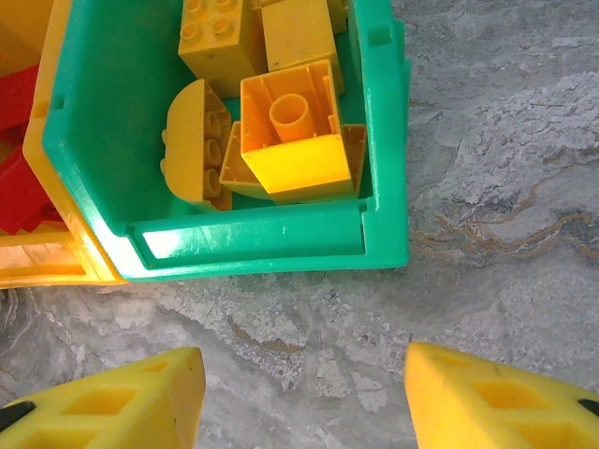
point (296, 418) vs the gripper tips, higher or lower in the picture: Lower.
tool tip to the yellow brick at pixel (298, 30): 14.5 cm.
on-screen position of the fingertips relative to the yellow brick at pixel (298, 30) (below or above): Below.
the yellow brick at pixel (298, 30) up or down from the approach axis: Up.
